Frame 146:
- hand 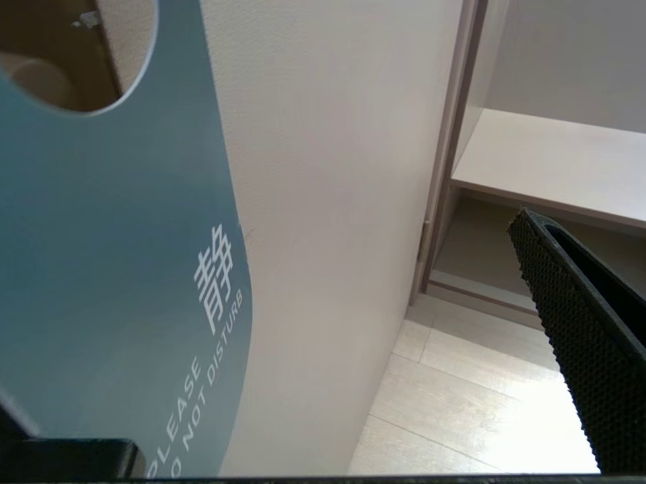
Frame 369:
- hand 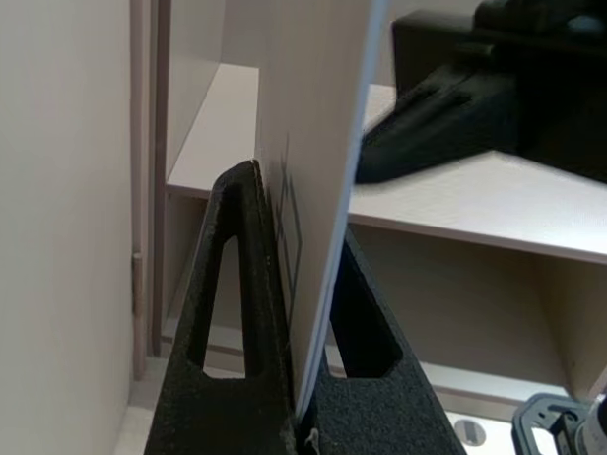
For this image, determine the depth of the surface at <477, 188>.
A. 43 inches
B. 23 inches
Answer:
A
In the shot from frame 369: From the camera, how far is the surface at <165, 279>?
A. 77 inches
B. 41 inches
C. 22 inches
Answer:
B
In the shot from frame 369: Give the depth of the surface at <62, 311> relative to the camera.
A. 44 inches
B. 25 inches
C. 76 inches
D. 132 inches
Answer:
B
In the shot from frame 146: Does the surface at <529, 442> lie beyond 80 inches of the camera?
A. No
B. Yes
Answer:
A
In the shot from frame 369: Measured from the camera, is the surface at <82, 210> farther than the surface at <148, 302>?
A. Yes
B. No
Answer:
B
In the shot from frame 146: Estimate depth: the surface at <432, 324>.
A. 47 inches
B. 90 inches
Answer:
A
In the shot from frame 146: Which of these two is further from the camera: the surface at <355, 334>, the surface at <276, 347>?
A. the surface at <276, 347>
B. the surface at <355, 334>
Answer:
B
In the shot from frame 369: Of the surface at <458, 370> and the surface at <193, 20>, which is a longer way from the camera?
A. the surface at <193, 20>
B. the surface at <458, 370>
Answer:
B
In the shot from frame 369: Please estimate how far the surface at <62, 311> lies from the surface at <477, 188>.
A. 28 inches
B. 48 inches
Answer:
A
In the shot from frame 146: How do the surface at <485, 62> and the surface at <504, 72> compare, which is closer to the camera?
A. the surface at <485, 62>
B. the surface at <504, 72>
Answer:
A
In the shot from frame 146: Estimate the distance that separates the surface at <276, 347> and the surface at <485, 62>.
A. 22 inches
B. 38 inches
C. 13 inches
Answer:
B
